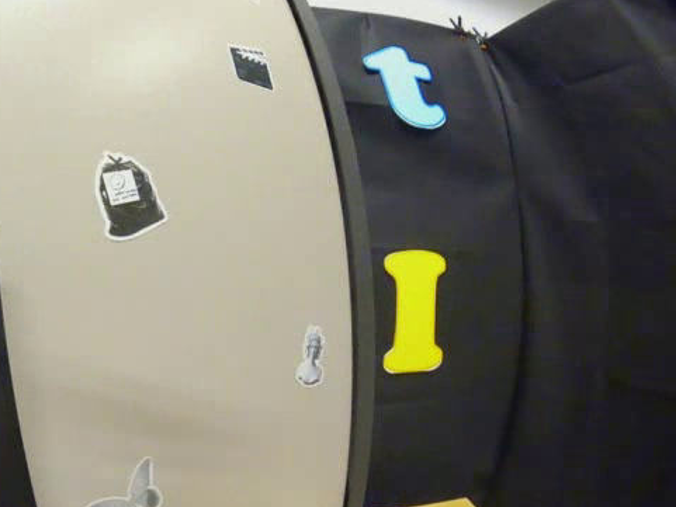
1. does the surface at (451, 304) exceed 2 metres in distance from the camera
No
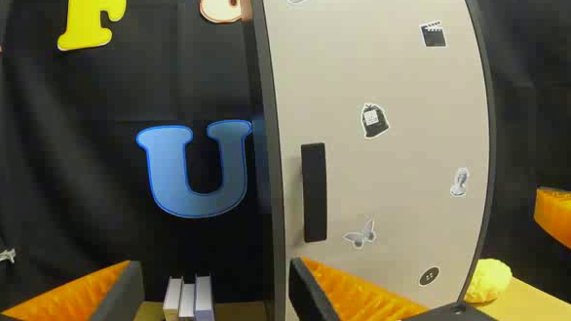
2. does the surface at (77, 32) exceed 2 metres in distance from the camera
No
